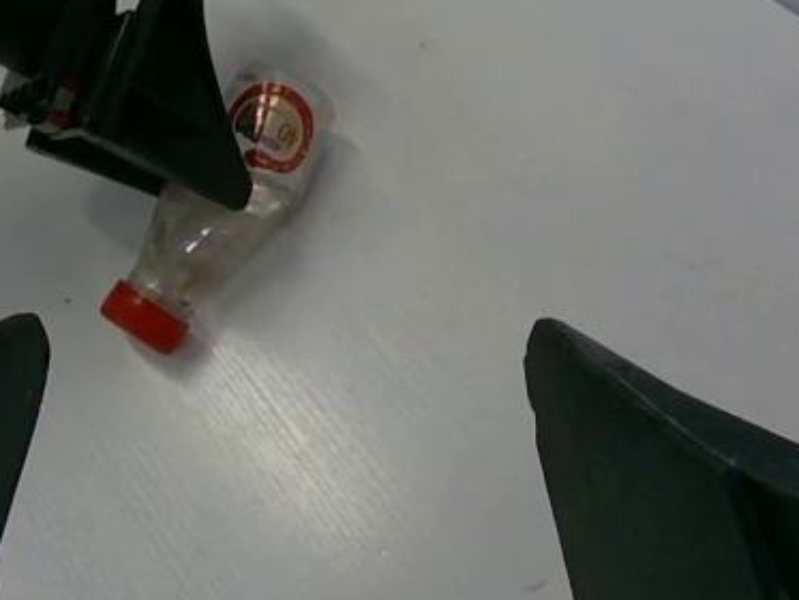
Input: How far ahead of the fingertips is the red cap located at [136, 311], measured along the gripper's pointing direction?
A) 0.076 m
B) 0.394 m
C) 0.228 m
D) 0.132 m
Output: D
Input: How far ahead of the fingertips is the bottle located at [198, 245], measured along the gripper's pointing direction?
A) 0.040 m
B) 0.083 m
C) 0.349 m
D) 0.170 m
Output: D
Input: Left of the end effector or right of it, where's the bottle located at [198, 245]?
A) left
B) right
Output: A
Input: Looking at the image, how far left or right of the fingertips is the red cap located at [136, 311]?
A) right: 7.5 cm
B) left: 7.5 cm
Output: B
